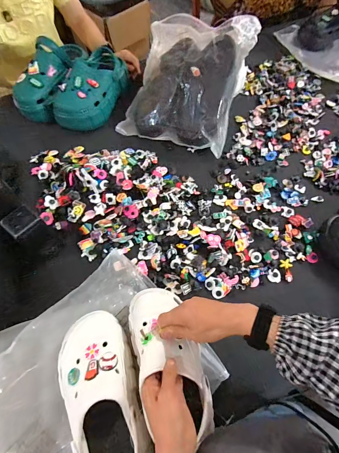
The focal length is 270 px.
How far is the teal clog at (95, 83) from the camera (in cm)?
70.3
